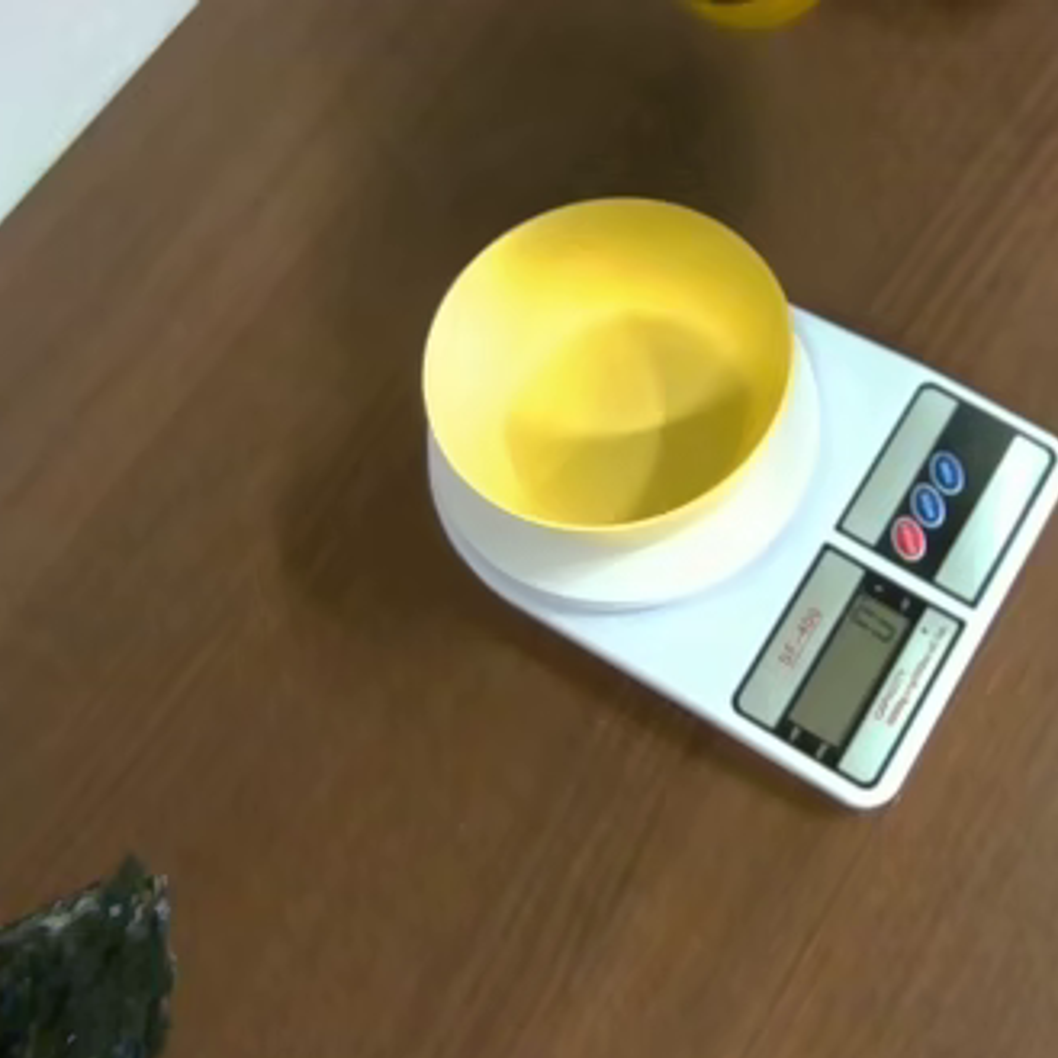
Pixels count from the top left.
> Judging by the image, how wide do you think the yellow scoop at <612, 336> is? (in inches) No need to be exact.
Roughly 5 inches.
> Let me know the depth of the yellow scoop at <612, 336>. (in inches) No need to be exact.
Somewhere near 15 inches.
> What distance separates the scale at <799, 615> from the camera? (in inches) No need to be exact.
Maybe 14 inches.
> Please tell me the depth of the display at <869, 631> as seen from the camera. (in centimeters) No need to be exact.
Approximately 36 centimeters.
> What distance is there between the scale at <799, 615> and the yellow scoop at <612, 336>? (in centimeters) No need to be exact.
About 12 centimeters, straight-line.
